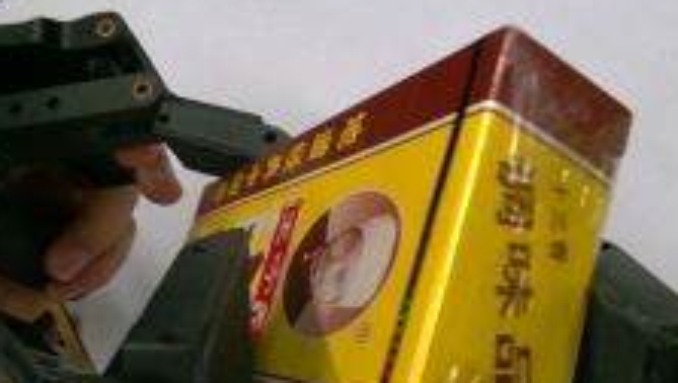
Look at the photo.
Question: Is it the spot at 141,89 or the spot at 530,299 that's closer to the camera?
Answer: the spot at 530,299

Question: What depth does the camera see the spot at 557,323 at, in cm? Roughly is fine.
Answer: 8 cm

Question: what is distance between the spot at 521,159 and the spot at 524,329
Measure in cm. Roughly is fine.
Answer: 2 cm

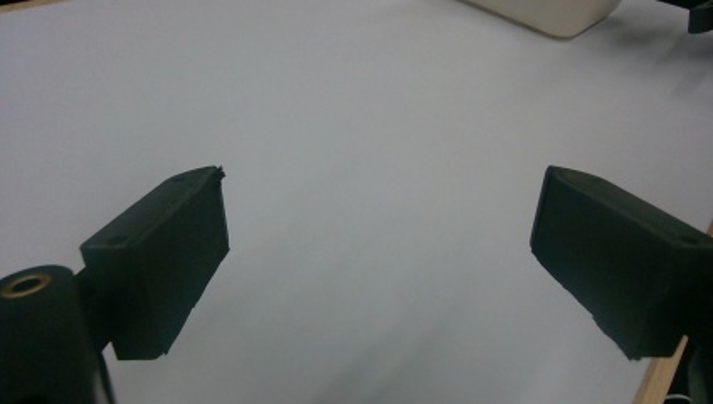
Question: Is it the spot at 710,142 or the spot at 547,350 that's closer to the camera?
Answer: the spot at 547,350

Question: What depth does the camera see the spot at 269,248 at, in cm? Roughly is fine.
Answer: 18 cm

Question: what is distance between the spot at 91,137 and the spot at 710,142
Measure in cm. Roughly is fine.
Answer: 42 cm

